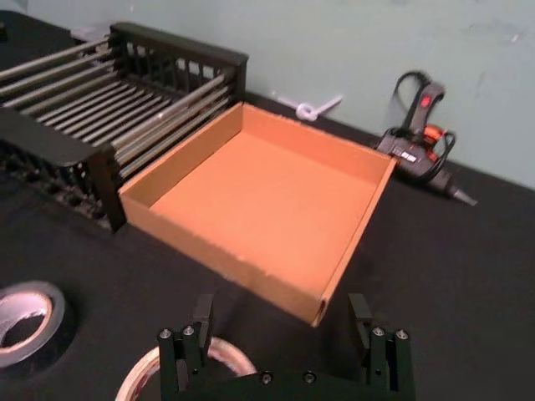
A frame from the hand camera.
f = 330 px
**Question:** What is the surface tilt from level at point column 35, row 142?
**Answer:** 2°

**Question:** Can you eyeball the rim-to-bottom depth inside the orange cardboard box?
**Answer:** 3.7 centimeters

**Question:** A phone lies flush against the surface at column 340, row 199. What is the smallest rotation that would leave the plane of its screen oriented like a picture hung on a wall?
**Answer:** 89°

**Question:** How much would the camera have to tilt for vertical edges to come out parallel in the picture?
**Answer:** 44°

